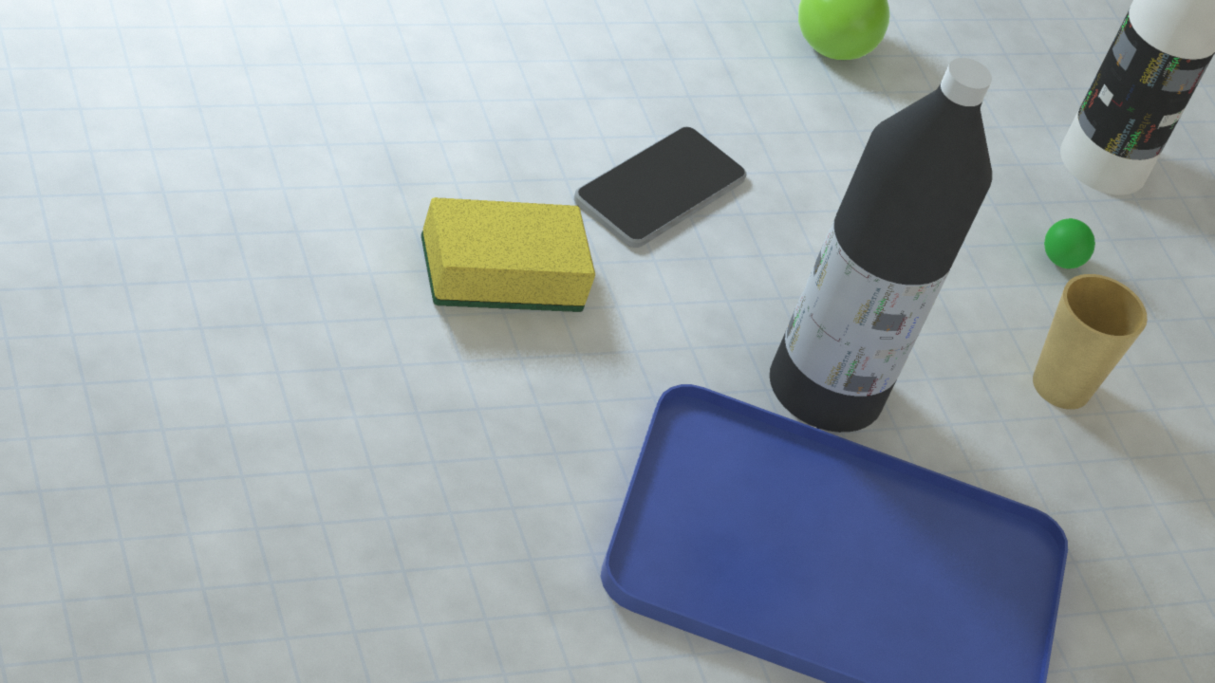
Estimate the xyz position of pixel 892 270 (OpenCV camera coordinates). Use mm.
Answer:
(194, -48, 1871)

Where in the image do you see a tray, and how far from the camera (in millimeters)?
[830, 552], 1901 millimeters

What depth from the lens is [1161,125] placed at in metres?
2.207

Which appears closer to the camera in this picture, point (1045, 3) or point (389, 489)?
point (389, 489)

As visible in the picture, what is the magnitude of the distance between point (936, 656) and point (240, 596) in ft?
1.551

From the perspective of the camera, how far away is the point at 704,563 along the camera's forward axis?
1865 millimetres

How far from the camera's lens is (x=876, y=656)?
72.71 inches

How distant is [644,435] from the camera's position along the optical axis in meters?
1.937

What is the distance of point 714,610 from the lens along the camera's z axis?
6.033ft

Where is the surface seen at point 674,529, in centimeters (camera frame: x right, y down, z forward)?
(4.6, 12.9, 188.0)

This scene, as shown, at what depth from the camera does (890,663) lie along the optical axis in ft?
6.057

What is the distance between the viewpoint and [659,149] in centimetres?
214.1

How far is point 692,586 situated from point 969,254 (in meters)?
0.452

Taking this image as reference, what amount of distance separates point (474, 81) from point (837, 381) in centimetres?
40.9

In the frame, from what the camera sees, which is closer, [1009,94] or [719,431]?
[719,431]

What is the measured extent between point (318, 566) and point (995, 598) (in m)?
0.476

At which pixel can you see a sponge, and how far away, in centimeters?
(507, 255), 197.0 centimeters

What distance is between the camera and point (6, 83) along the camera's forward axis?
201.9 centimetres

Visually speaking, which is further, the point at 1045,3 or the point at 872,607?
the point at 1045,3
